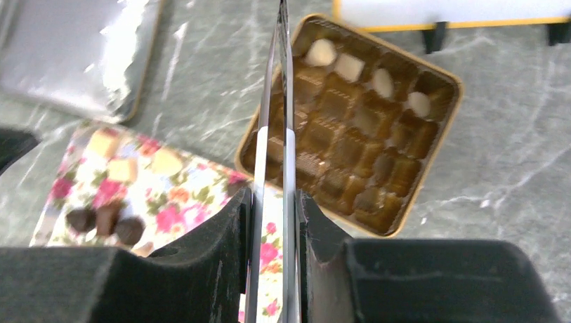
Determine the distance from the point at x=511, y=220 to the point at x=114, y=41. (Unit: centimetres)

approx. 52.0 centimetres

Determine the distance from the point at x=486, y=10 to the point at x=364, y=179. (Unit: centimetres)

approx. 22.7 centimetres

Determine the distance from the point at x=32, y=175 to the point at x=558, y=194. (Unit: centimetres)

approx. 63.1 centimetres

which one is more distant the point at x=114, y=41 or the point at x=364, y=179

the point at x=114, y=41

